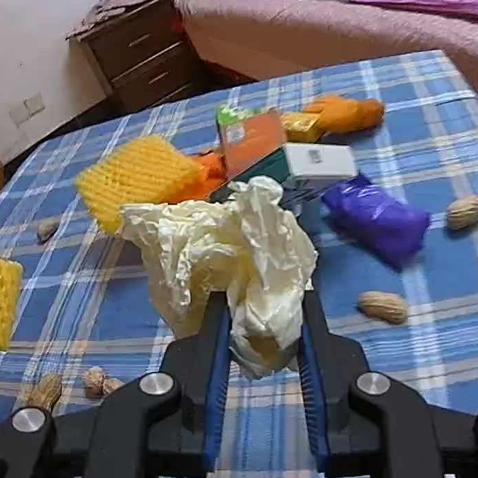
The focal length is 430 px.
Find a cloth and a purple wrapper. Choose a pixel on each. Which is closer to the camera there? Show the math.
Cloth: pixel (443, 362), depth ≈ 18.5 cm
Purple wrapper: pixel (373, 218), depth ≈ 24.7 cm
Comparison: 18.5 < 24.7
Closer to the camera: cloth
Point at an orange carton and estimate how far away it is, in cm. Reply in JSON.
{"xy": [255, 140], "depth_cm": 29.1}
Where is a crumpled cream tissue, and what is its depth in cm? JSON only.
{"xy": [231, 248], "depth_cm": 11.3}
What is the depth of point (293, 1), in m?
1.132
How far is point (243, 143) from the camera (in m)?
0.293
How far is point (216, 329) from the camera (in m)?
0.094
